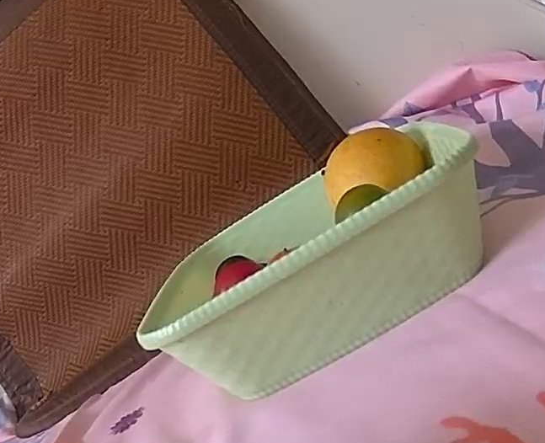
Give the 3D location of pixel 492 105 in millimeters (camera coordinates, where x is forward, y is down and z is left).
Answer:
(512, -103, -187)

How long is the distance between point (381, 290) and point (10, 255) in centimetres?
39.7

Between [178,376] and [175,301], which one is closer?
[175,301]

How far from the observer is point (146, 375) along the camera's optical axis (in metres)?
0.412

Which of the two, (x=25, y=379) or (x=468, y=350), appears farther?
(x=25, y=379)

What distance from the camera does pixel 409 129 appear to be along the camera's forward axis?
1.192ft

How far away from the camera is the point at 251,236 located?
0.412m

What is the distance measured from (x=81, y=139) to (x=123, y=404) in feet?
0.806

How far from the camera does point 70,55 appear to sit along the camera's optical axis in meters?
0.509

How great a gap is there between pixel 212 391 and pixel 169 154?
261mm

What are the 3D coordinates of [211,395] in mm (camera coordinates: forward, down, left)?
(310, 88, 31)

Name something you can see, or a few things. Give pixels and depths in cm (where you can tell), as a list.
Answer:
- yellow-orange fruit (373, 157): 33.8 cm
- red fruit (235, 274)
- light green basket (368, 298): 25.7 cm

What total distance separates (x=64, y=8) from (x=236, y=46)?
0.152 metres

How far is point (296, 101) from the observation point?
1.730 feet

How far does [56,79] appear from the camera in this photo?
1.679 ft

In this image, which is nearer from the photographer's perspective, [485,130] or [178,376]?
[178,376]

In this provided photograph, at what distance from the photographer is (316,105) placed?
1.741 ft

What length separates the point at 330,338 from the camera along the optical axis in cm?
26.3
